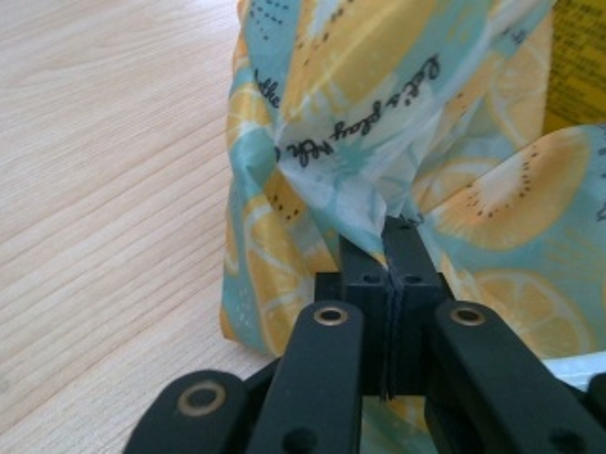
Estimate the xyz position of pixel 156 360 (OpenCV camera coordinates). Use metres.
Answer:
(-0.050, 0.046, 0.144)

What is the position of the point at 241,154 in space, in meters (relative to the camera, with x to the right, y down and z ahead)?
(-0.014, -0.017, 0.099)

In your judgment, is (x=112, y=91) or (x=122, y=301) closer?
(x=122, y=301)

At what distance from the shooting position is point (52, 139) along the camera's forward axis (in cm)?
21.1

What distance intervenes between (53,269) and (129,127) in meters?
0.08

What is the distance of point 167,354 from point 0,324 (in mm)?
67

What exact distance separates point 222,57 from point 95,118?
73 mm

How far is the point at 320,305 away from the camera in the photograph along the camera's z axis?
7.5cm

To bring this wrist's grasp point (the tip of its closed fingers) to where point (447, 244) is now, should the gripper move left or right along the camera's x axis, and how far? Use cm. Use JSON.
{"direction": "right", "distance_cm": 3.2}

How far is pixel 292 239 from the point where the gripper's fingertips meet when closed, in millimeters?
23

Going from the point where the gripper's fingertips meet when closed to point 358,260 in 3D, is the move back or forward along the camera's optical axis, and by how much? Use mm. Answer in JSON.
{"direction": "back", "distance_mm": 25}

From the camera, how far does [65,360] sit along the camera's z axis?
149mm

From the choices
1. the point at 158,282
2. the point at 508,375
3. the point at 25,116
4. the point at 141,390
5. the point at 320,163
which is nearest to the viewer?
the point at 508,375

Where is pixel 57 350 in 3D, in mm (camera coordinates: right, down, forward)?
(-86, 44, 151)

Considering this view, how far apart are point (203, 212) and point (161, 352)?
0.06 m

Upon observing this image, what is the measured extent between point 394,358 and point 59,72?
0.818 feet

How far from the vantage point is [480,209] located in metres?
0.14

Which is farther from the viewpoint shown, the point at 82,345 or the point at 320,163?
the point at 82,345

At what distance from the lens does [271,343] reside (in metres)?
0.10

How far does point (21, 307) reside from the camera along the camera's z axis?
162 millimetres

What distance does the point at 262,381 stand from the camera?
0.07 meters

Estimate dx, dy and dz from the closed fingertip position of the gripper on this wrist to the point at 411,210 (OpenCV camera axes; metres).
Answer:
(0.014, -0.012, 0.005)

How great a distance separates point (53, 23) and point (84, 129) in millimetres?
108

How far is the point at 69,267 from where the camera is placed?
169 mm

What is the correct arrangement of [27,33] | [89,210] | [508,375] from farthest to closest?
1. [27,33]
2. [89,210]
3. [508,375]

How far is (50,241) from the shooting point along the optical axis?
0.582 ft

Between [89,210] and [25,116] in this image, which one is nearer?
[89,210]
